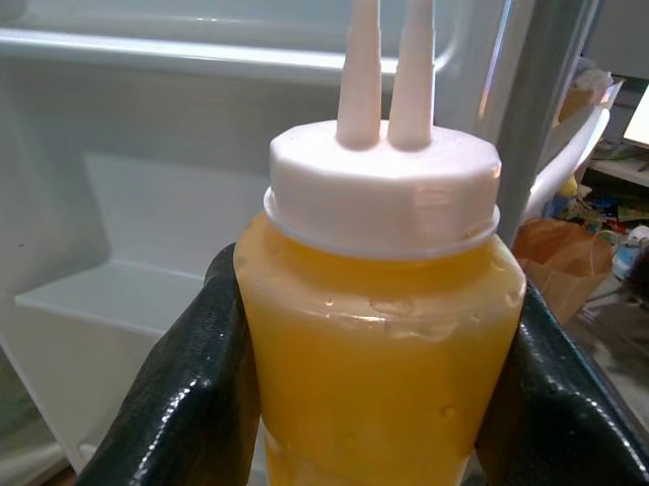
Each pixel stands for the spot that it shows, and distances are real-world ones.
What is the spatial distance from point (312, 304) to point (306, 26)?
23.3 centimetres

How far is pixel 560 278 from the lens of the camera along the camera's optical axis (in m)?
0.943

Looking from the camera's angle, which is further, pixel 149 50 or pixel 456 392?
pixel 149 50

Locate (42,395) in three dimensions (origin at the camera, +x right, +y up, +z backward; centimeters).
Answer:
(-28.4, -15.6, -41.2)

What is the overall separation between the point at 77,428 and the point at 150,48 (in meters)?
0.437

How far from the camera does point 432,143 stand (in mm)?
64

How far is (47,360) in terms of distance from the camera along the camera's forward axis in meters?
0.401

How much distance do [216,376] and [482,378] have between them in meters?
0.040

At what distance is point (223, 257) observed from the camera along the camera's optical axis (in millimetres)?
77

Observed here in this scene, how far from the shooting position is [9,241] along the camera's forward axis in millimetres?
342

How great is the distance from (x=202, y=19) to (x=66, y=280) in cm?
25.4

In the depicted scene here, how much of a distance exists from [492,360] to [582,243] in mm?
1152

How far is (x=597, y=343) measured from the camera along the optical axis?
1200 mm

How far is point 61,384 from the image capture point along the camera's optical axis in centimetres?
42.3

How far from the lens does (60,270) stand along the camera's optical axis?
1.214 ft

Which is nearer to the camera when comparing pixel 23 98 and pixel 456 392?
pixel 456 392

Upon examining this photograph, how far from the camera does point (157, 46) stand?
0.227 metres

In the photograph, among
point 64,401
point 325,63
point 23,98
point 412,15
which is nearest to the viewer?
point 412,15

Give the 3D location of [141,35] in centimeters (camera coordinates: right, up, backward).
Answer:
(-12.0, 13.5, -26.7)

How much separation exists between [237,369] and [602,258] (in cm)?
114.3

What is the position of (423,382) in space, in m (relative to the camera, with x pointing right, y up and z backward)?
(0.014, -0.021, -0.059)

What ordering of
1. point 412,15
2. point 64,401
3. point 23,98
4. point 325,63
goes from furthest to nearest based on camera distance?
1. point 64,401
2. point 23,98
3. point 325,63
4. point 412,15

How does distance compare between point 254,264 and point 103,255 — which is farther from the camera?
point 103,255
